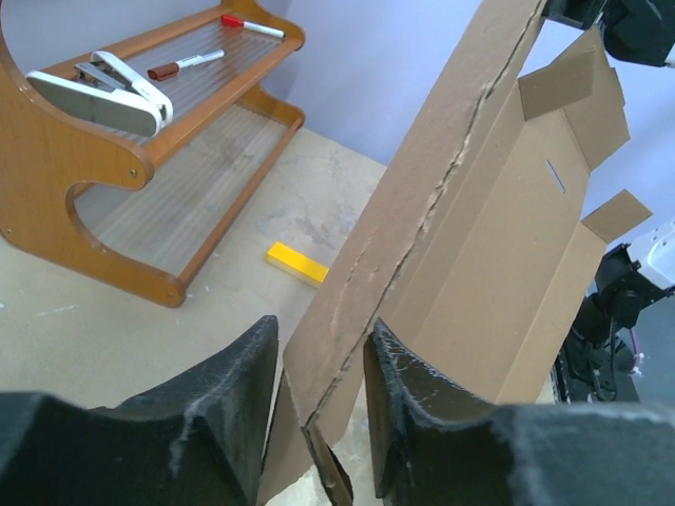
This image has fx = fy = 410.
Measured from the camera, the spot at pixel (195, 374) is 3.5 in away.
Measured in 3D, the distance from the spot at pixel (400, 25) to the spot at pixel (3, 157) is 24.4 in.
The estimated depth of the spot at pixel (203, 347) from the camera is 16.3 in.
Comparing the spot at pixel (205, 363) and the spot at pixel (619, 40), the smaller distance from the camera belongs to the spot at pixel (205, 363).
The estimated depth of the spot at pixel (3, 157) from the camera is 13.4 in.
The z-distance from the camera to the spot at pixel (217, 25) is 24.3 in.
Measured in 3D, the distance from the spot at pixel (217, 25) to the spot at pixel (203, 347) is 19.2 in.
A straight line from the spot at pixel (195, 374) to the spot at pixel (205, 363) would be 0.3 in long.
